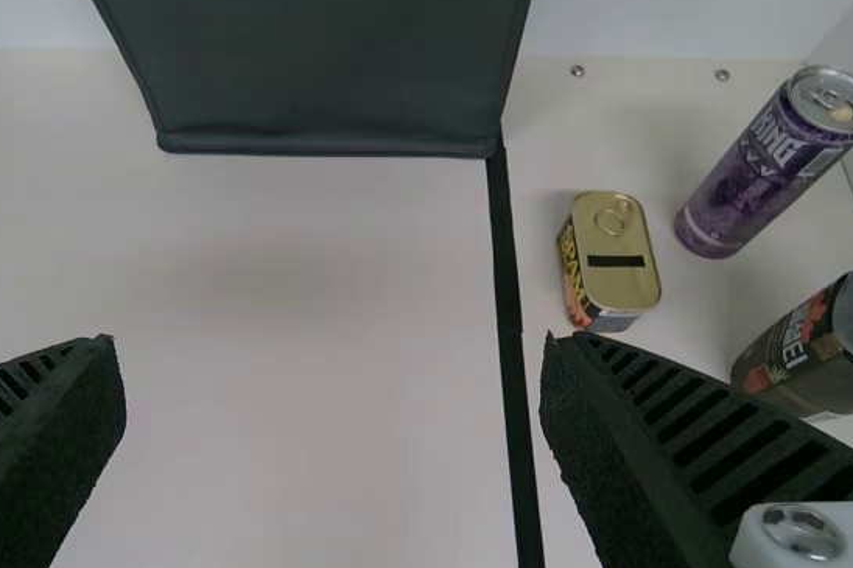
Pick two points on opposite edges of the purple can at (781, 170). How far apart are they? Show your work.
Actual span ≈ 5.7 cm
Edges: (744, 133), (803, 192)
Apparent span = √((803 − 744)² + (192 − 133)²) = 83 px
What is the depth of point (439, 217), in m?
0.514
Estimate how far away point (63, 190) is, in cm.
51.8
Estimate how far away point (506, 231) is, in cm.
51.0
